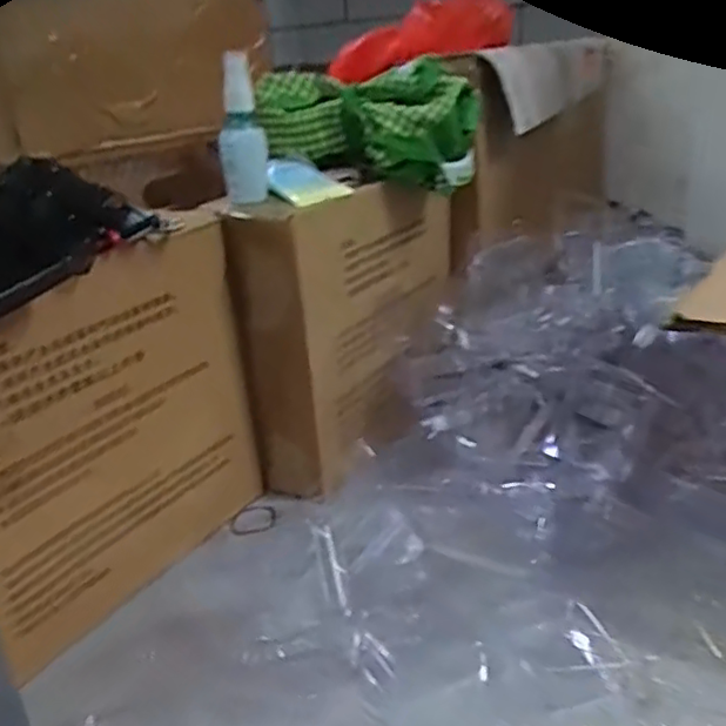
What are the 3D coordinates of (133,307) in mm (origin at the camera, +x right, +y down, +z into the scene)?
(-174, -42, 554)

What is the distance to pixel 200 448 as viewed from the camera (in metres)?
0.64

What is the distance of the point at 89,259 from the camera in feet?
1.65

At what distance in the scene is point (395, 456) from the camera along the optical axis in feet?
2.31

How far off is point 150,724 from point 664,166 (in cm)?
88.9

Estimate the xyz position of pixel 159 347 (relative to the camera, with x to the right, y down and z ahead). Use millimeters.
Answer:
(-161, -13, 581)

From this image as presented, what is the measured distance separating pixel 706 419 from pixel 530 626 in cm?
28.7

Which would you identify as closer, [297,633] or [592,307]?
[297,633]

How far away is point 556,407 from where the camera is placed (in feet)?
2.26

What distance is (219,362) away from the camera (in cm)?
63.5

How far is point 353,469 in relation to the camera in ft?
2.29

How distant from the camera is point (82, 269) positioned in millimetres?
498

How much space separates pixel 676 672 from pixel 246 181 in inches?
19.59

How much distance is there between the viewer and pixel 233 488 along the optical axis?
67.4cm

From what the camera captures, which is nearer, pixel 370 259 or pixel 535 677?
pixel 535 677

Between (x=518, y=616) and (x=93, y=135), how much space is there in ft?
2.08

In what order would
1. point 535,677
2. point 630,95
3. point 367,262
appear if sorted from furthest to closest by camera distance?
point 630,95, point 367,262, point 535,677

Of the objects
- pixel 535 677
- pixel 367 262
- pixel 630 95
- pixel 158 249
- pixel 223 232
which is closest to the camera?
pixel 535 677

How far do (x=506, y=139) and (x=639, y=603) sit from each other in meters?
0.47

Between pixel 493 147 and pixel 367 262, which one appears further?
pixel 493 147

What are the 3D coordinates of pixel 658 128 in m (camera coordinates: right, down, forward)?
(0.389, -0.309, 0.967)

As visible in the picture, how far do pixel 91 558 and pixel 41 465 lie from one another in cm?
9.3

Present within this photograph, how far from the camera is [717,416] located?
677 mm
